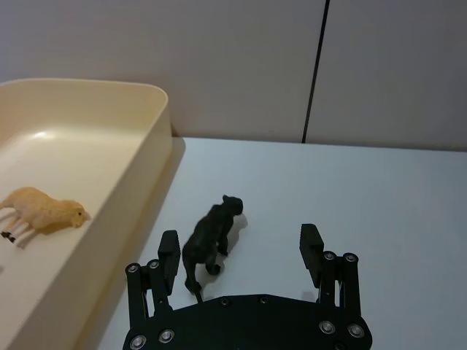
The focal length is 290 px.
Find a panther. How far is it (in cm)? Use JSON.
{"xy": [208, 243], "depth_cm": 22.7}
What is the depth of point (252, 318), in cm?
11.1
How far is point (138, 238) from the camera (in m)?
0.288
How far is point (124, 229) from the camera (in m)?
0.261
